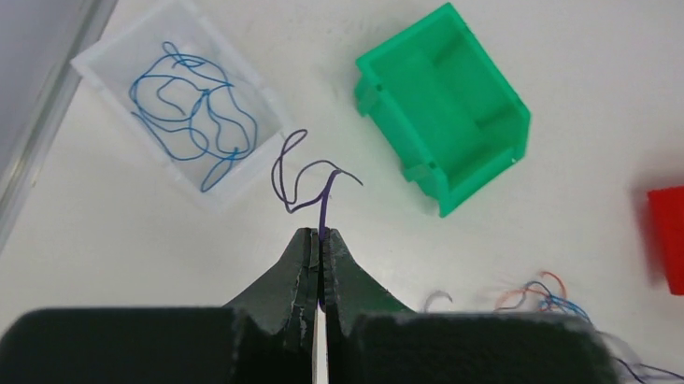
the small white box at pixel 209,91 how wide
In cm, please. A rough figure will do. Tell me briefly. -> The small white box at pixel 209,91 measures 13 centimeters across.
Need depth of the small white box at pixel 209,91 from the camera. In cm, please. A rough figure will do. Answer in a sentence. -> The camera sees the small white box at pixel 209,91 at a depth of 44 centimeters.
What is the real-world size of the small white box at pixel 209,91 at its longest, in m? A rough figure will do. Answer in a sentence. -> Based on the photo, the length of the small white box at pixel 209,91 is estimated at 0.19 meters.
